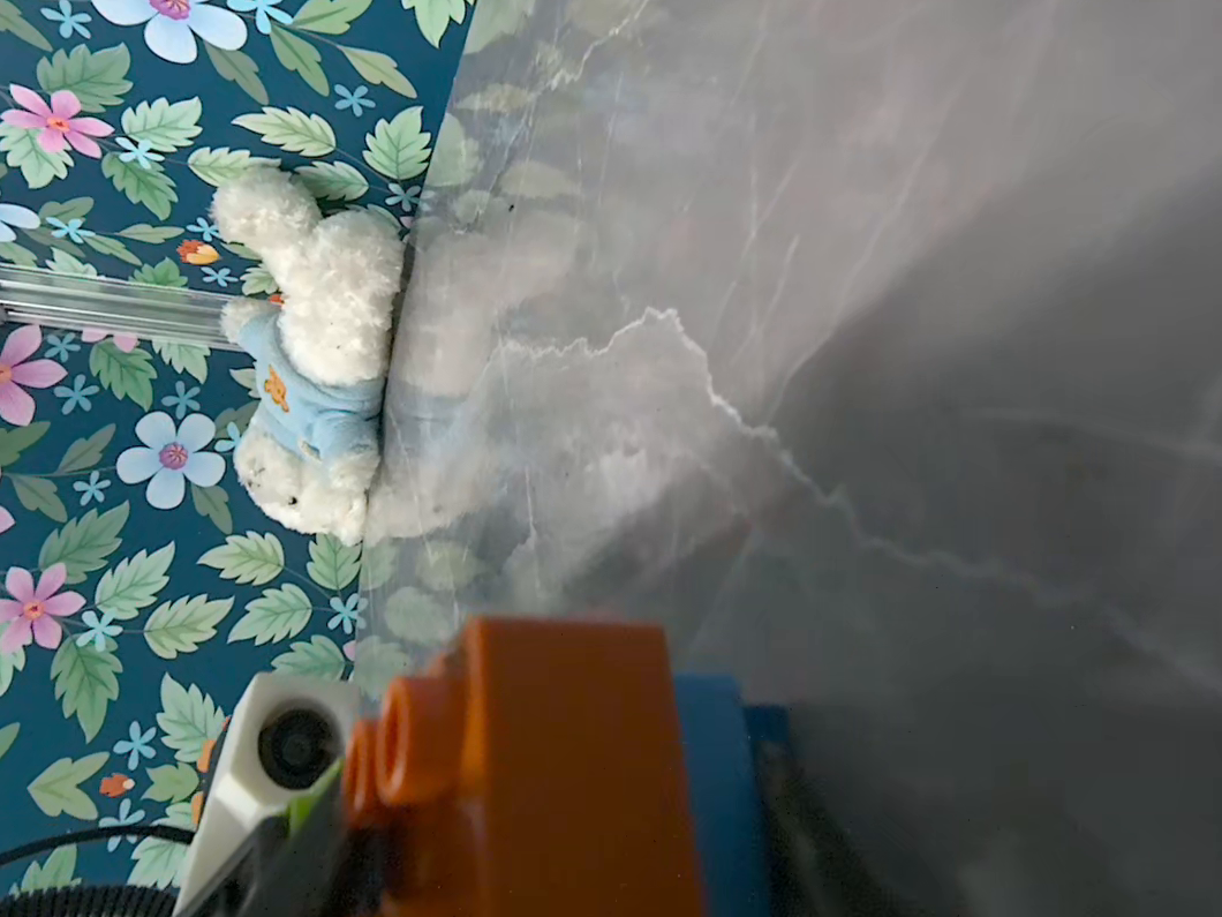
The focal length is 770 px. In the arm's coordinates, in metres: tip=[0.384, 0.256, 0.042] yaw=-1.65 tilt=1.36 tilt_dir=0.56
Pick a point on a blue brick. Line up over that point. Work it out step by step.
Blue brick: at (725, 807)
Where the gripper would land: (787, 783)
Offset right in the image: about 0.017 m, after correcting for the viewing angle (in raw pixels, the point is left of the landing spot)
Offset up in the image: about -0.001 m
Image right, in the arm's axes = (cos(yaw), sin(yaw)) = (cos(-1.65), sin(-1.65)) = (-0.079, -0.997)
Image up, in the arm's axes = (-sin(yaw), cos(yaw)) = (0.997, -0.079)
Move = offset right * image right + offset up * image up = 0.017 * (-0.079, -0.997) + (-0.001) * (0.997, -0.079) = (-0.002, -0.017) m
Target = tip + move = (0.384, 0.256) + (-0.002, -0.017) = (0.382, 0.239) m
Length of the move = sqrt((-0.002)^2 + (-0.017)^2) = 0.017 m
Lined up already (within 0.02 m)? 0.017 < 0.02, so yes
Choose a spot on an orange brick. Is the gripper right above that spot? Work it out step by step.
Orange brick: at (532, 842)
Where the gripper would land: (787, 783)
Offset right in the image: about 0.029 m, after correcting for the viewing angle (in raw pixels, the point is left of the landing spot)
Offset up in the image: about -0.002 m
Image right, in the arm's axes = (cos(yaw), sin(yaw)) = (cos(-1.65), sin(-1.65)) = (-0.079, -0.997)
Image up, in the arm's axes = (-sin(yaw), cos(yaw)) = (0.997, -0.079)
Move = offset right * image right + offset up * image up = 0.029 * (-0.079, -0.997) + (-0.002) * (0.997, -0.079) = (-0.004, -0.029) m
Target = tip + move = (0.384, 0.256) + (-0.004, -0.029) = (0.380, 0.227) m
Length of the move = sqrt((-0.004)^2 + (-0.029)^2) = 0.029 m
Lined up (within 0.02 m)? 0.029 >= 0.02, so no
